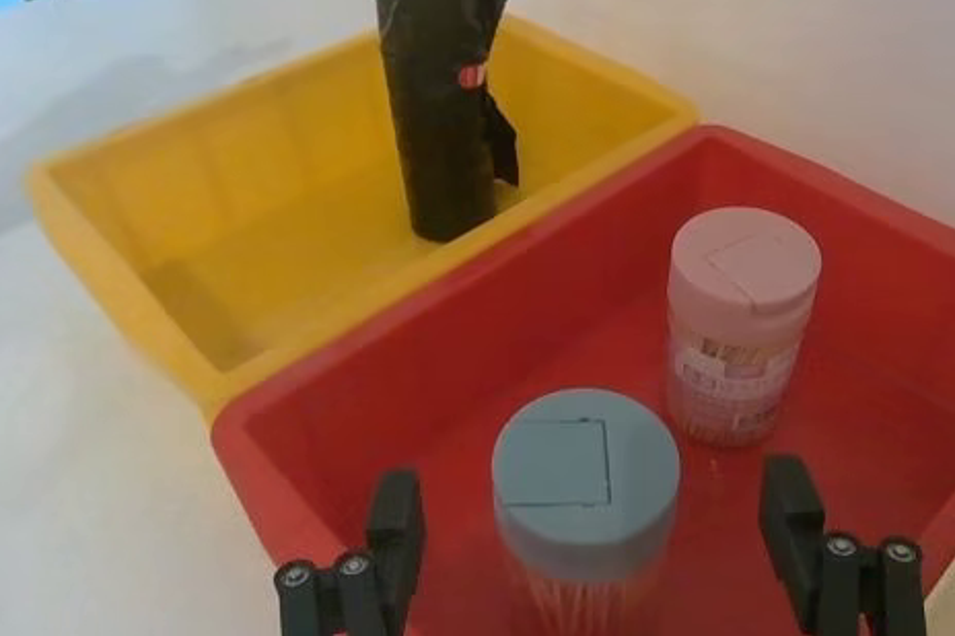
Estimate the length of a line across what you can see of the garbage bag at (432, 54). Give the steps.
True size ~ 4.4 cm
Opposite edges: (384, 60), (490, 48)
Size in the image = sqrt((490 - 384)**2 + (60 - 48)**2) = 107 px
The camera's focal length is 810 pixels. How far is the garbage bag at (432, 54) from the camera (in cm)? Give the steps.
Depth = focal length * true size / size in the image = 810 * 4.4 / 107 = 33.3 cm
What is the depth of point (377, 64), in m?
0.42
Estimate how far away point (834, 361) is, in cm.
33.5
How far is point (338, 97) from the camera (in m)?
0.41
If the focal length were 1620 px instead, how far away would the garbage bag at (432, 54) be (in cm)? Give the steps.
Depth = focal length * true size / size in the image = 1620 * 4.4 / 107 = 66.6 cm
